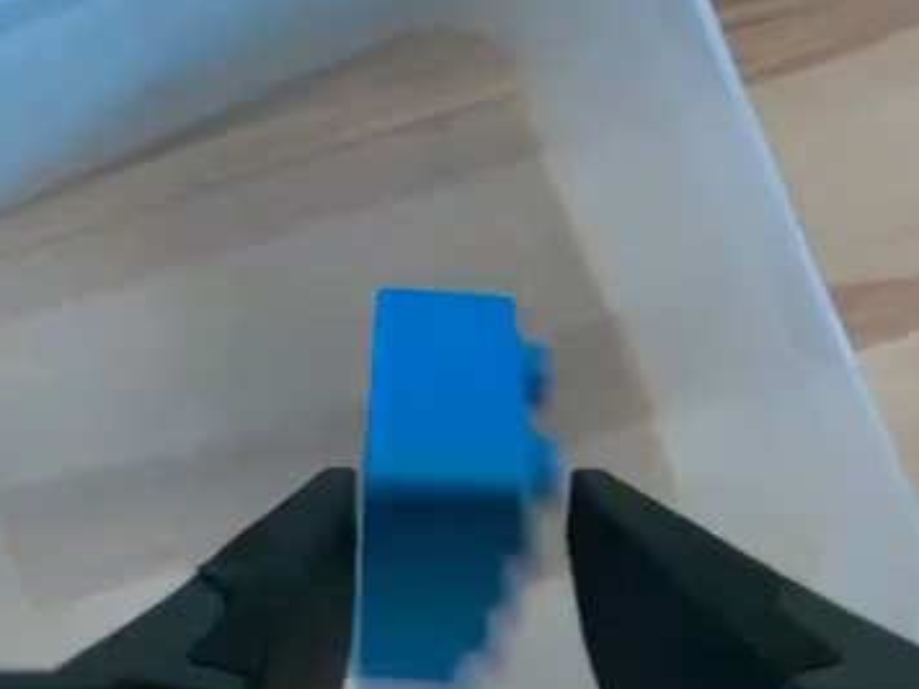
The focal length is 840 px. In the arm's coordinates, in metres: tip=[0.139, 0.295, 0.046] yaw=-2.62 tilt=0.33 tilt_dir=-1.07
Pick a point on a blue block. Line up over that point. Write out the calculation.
Blue block: at (445, 414)
Going straight down, the gripper lands at: (475, 512)
Offset right in the picture: about -0.004 m
Offset up in the picture: about 0.013 m
Picture right, in the arm's axes = (cos(yaw), sin(yaw)) = (cos(-2.62), sin(-2.62)) = (-0.867, -0.498)
Picture up, in the arm's axes = (-sin(yaw), cos(yaw)) = (0.498, -0.867)
Move = offset right * picture right + offset up * picture up = -0.004 * (-0.867, -0.498) + 0.013 * (0.498, -0.867) = (0.010, -0.009) m
Target = tip + move = (0.139, 0.295) + (0.010, -0.009) = (0.149, 0.286) m
Distance to move = sqrt(0.010^2 + (-0.009)^2) = 0.013 m
Lined up already (within 0.02 m)? 0.013 < 0.02, so yes
